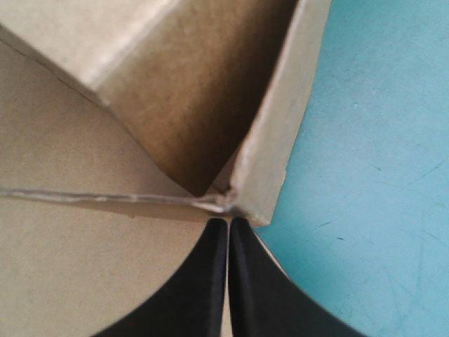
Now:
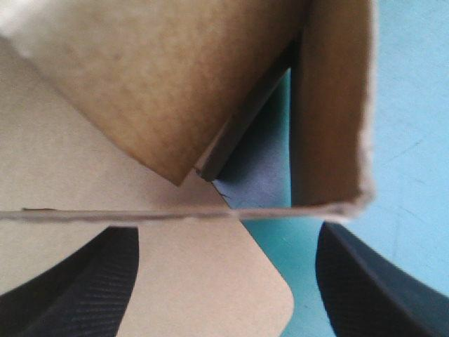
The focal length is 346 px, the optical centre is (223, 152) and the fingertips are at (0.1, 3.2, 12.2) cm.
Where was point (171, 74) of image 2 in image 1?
[204, 106]
